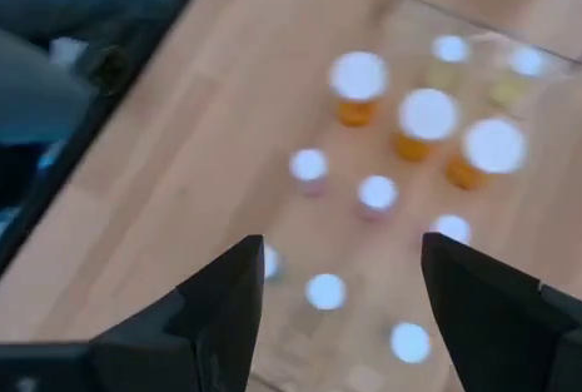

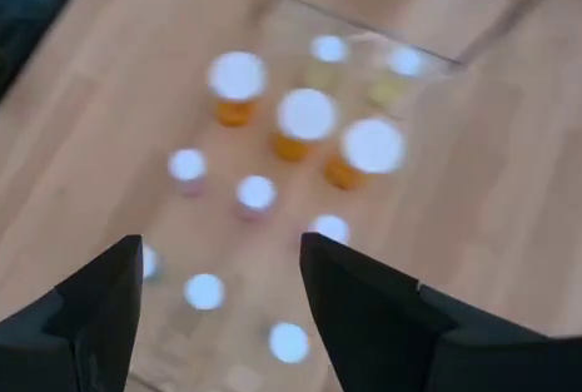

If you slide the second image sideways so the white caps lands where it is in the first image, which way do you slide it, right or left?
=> right
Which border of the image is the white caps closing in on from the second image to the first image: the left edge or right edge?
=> right edge
